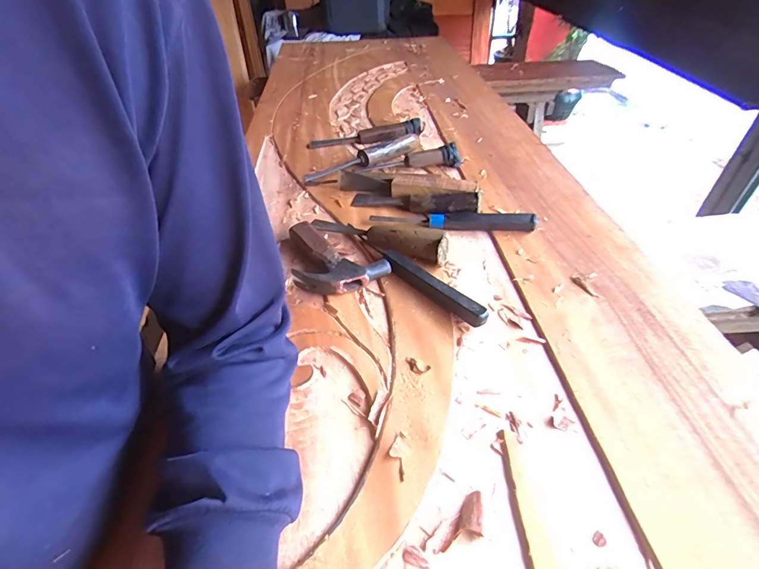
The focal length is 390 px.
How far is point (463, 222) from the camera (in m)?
0.545
